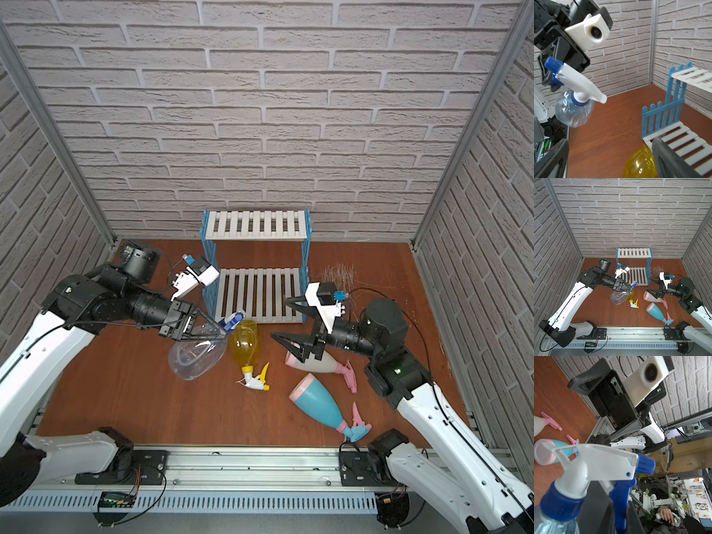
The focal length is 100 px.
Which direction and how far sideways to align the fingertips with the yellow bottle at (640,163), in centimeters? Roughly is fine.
9 right
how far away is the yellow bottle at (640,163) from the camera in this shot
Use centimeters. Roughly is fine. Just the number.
32
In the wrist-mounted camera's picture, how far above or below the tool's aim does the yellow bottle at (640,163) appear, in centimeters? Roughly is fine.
25 down
